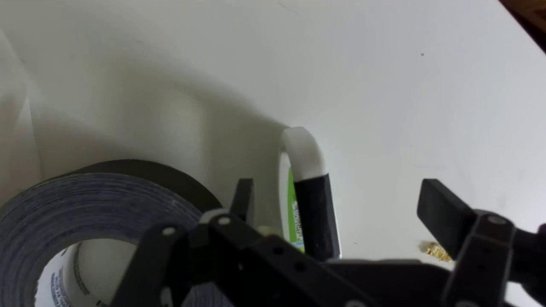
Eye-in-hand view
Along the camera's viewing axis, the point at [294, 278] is 80 millimetres out.
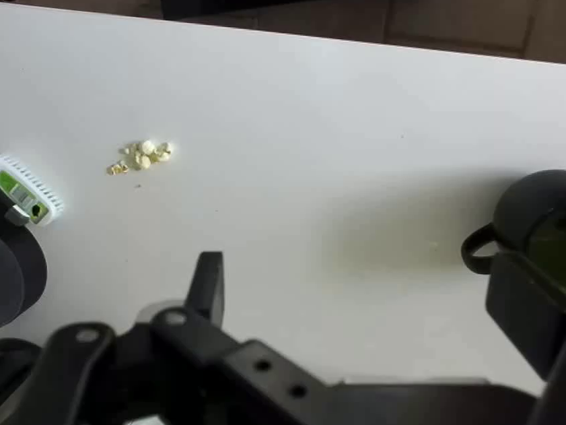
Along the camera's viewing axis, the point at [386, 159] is 530 millimetres out.
